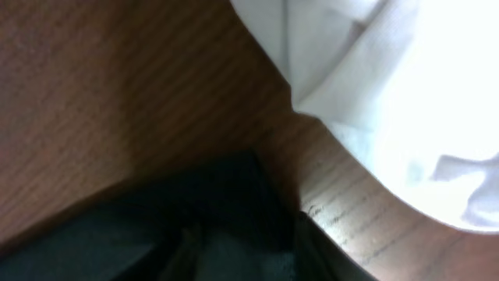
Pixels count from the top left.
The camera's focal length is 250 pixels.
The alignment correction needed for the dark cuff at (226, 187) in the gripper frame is 0.7 cm left and 1.6 cm up.
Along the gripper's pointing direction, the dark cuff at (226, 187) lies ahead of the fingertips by 0.6 cm.
